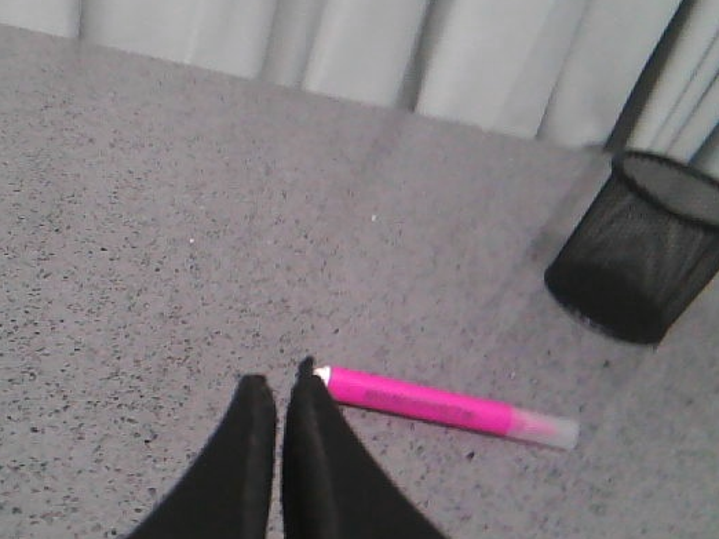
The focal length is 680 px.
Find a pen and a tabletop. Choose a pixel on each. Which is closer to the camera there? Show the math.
Pen: pixel (444, 410), depth: about 32.6 cm
Tabletop: pixel (64, 244), depth: about 36.3 cm
Compare the depths: 32.6 < 36.3
Closer to the camera: pen
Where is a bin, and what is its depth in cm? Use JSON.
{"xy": [645, 247], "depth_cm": 39.7}
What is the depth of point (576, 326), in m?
0.428
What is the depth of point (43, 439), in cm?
27.0
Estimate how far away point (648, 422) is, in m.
0.372
